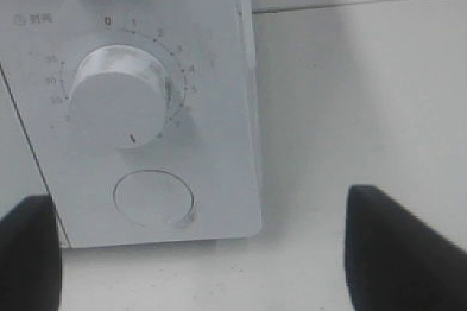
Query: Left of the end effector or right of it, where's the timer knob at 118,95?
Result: left
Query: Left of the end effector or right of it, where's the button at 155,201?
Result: left
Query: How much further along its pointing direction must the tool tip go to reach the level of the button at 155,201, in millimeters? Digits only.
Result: 120
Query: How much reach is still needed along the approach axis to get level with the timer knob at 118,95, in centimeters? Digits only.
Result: 9.3
